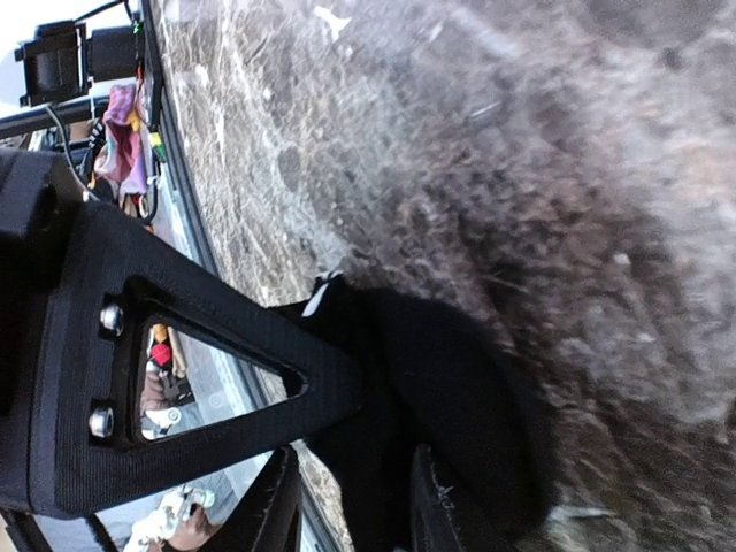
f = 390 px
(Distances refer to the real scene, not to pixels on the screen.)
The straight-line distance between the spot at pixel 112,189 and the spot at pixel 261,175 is 55.0 cm.
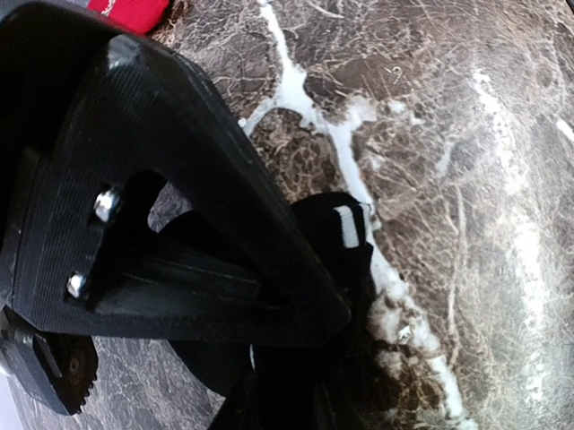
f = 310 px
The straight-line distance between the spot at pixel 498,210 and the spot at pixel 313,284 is 5.8 cm.
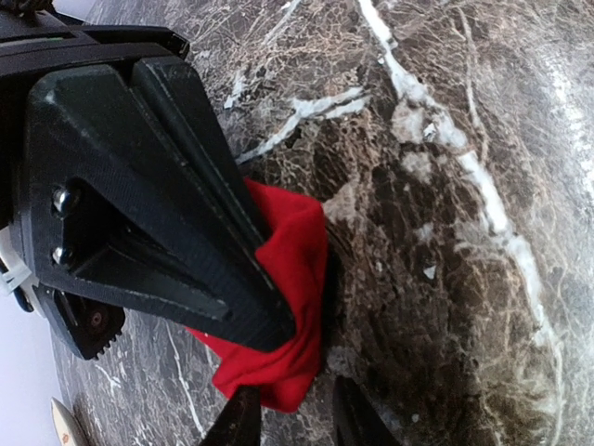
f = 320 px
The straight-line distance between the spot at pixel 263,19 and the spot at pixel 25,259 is 14.3 cm.
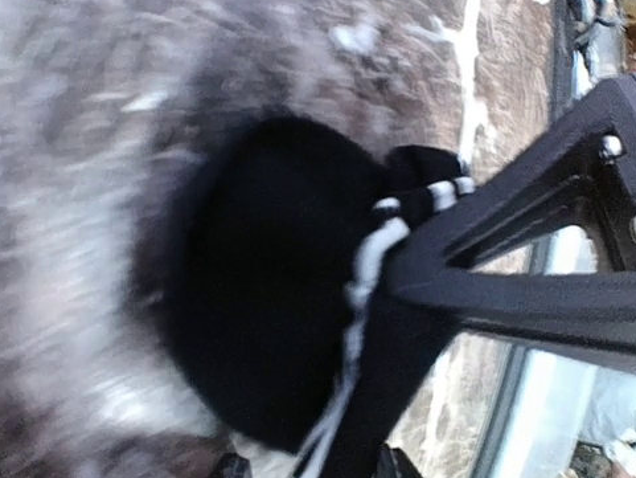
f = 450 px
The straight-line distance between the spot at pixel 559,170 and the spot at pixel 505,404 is 19.1 cm.
